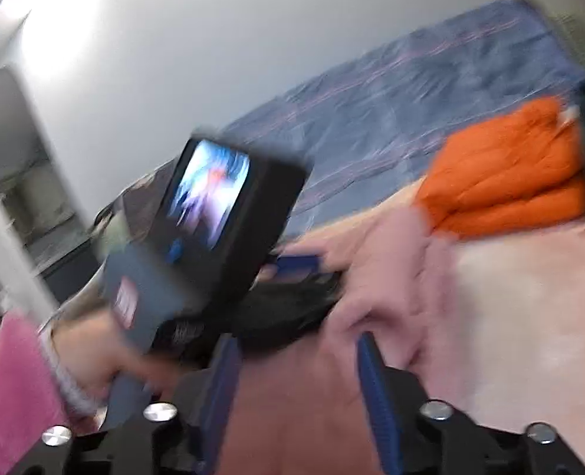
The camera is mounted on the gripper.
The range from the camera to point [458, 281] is 313 millimeters.
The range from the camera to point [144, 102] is 1603 millimeters.
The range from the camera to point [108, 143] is 1752 millimeters.
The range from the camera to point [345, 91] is 1164 millimeters.
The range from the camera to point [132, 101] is 1621 millimeters.
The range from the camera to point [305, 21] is 1271 millimeters.
